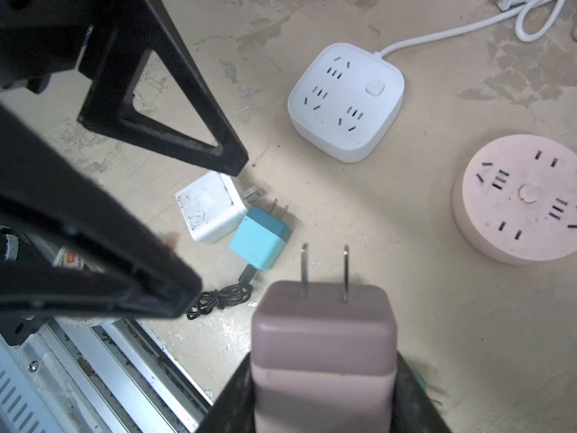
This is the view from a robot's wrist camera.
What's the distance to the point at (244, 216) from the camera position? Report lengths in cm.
26.5 centimetres
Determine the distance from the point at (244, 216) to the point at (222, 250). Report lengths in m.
0.046 metres
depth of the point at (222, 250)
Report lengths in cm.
28.6 centimetres
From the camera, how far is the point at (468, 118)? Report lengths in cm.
25.1 centimetres
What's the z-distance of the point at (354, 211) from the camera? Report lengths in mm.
260 millimetres
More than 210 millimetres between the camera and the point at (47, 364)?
yes
